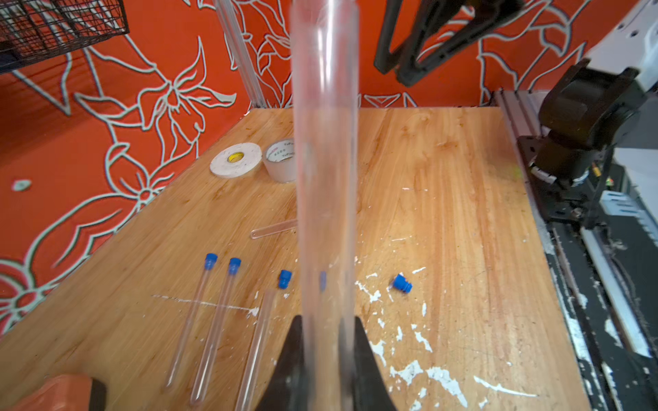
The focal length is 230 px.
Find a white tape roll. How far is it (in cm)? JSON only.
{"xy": [238, 159], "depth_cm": 56.3}
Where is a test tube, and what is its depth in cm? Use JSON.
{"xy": [211, 259], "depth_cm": 36.2}
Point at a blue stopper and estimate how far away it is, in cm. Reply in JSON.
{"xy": [401, 283], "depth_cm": 28.5}
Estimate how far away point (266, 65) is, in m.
0.750
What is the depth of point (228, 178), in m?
0.521
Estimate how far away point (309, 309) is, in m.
0.068
